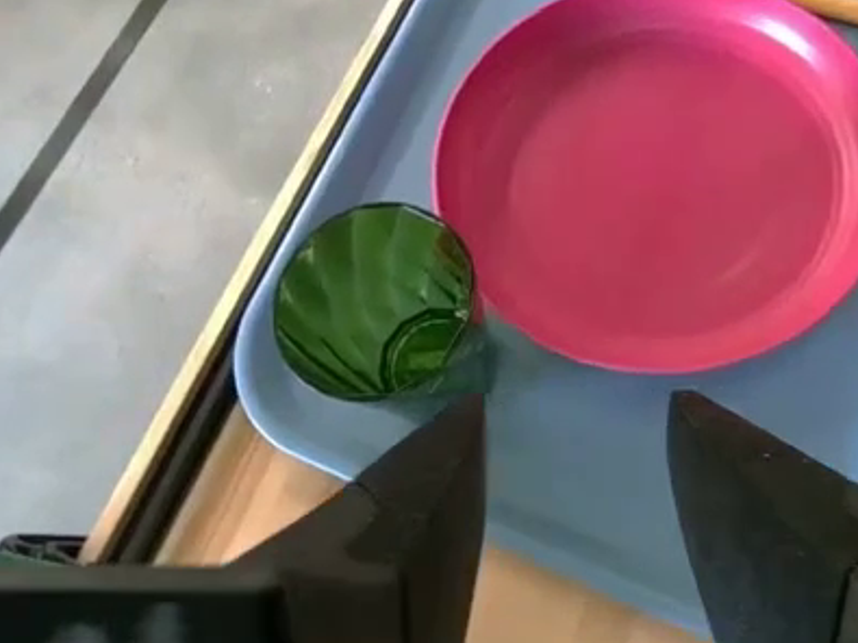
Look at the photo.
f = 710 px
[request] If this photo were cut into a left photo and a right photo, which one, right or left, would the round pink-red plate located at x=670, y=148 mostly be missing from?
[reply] Left
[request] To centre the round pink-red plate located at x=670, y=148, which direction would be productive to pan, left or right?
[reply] Right
